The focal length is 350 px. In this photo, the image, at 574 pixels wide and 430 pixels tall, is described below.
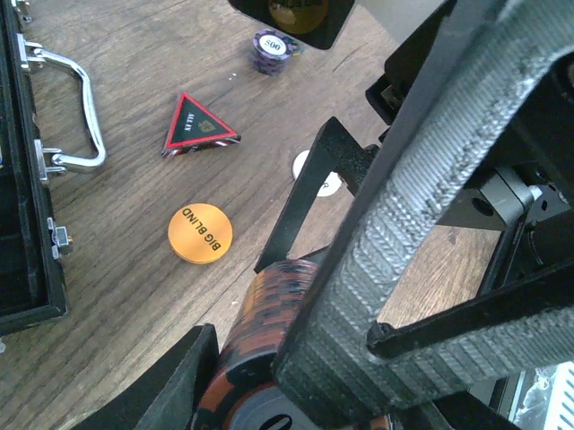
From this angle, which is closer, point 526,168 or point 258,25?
point 526,168

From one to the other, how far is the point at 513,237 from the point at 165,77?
1.235 ft

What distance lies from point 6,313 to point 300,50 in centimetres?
34.8

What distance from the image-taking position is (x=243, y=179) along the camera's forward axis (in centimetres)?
29.8

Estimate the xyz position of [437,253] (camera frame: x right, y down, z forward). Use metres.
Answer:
(0.138, 0.033, 0.331)

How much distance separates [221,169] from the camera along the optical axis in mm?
296

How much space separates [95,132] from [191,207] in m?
0.093

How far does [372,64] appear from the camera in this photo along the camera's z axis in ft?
1.360

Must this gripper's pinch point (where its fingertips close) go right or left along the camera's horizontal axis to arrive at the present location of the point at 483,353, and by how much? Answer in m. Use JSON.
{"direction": "right", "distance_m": 0.030}

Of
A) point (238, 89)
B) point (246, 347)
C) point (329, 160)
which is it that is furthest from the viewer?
point (238, 89)

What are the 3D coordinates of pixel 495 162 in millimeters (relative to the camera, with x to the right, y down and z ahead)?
(63, -17, 106)

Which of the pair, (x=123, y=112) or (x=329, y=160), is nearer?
(x=329, y=160)

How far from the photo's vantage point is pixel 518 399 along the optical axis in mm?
289

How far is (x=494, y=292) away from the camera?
0.062 m

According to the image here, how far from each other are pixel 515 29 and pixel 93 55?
1.143ft

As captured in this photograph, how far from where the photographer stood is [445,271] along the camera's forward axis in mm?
325

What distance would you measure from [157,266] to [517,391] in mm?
309

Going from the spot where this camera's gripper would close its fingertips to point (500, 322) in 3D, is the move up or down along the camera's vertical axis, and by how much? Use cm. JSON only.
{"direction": "up", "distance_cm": 1.8}

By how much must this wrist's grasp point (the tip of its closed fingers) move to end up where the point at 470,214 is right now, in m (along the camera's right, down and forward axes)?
(0.064, -0.036, 0.031)

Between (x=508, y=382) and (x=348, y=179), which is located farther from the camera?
(x=508, y=382)

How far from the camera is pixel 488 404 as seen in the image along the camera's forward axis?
0.927 ft

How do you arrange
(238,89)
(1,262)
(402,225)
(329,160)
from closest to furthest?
(402,225), (329,160), (1,262), (238,89)

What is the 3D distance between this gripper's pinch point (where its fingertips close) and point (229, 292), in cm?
16.9

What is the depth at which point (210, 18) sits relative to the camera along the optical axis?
1.193 ft

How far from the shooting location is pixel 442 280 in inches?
12.58

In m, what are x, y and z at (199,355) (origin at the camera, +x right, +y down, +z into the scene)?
(-0.020, 0.030, 0.077)

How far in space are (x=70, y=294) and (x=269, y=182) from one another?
168mm
